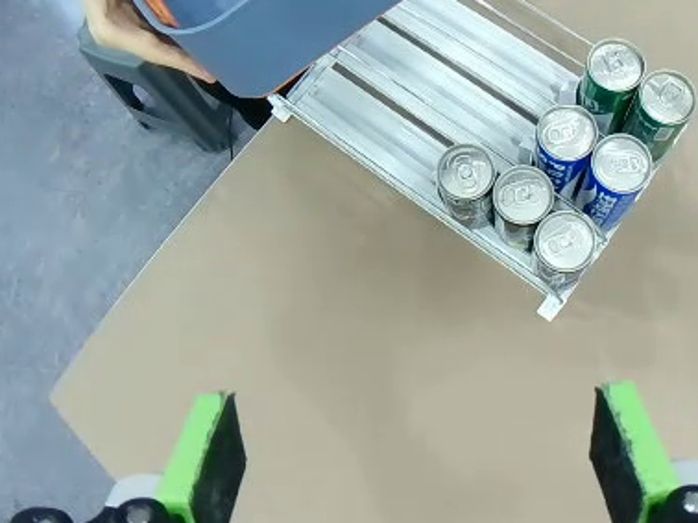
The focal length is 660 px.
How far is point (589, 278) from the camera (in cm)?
65.0
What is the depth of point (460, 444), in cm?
62.1
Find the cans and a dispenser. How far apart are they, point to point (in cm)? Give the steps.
Cans: at (564, 178), depth ≈ 57.8 cm
Dispenser: at (444, 60), depth ≈ 73.0 cm
Difference in the image plane ≈ 16.8 cm
Depth difference = 73.0 − 57.8 = 15.2 cm
Total distance = √(difference in the image plane² + depth difference²) = √(16.8² + 15.2²) = 22.7 cm
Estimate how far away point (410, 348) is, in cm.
65.2
